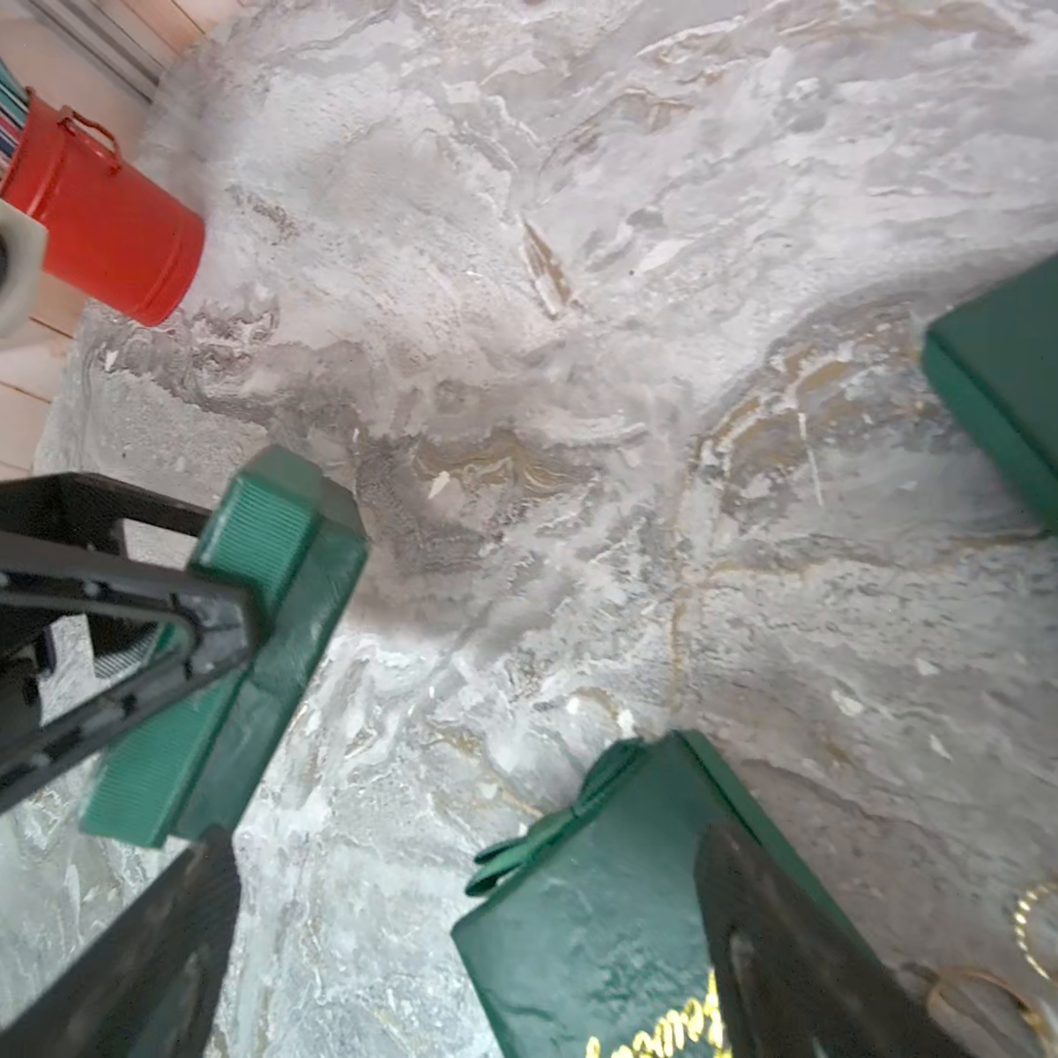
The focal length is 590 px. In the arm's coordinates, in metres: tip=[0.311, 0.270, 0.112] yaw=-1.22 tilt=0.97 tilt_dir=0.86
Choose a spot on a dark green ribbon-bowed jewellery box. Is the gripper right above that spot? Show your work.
Dark green ribbon-bowed jewellery box: at (578, 915)
Spot straight below the gripper: (625, 823)
Offset right in the image ≈ -0.014 m
Offset up in the image ≈ -0.020 m
Image right, in the arm's axes = (cos(yaw), sin(yaw)) = (cos(-1.22), sin(-1.22)) = (0.344, -0.939)
Image up, in the arm's axes = (-sin(yaw), cos(yaw)) = (0.939, 0.344)
Move = offset right · image right + offset up · image up = -0.014 · (0.344, -0.939) + (-0.020) · (0.939, 0.344) = (-0.024, 0.006) m
Goal = tip + move = (0.311, 0.270) + (-0.024, 0.006) = (0.287, 0.276) m
Length of the move = √((-0.024)² + 0.006²) = 0.025 m
Lined up (within 0.02 m)? 0.025 ≥ 0.02, so no
